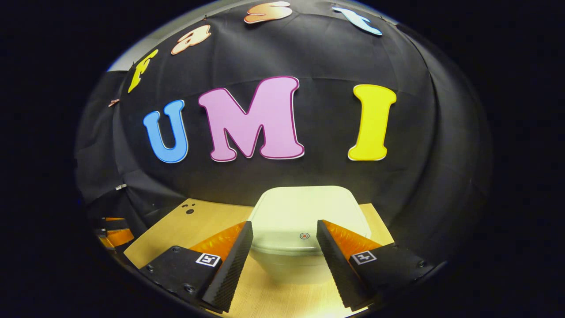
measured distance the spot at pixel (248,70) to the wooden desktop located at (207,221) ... 0.763 meters
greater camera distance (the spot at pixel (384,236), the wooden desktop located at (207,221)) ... The wooden desktop located at (207,221)
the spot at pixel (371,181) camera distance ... 0.496 meters
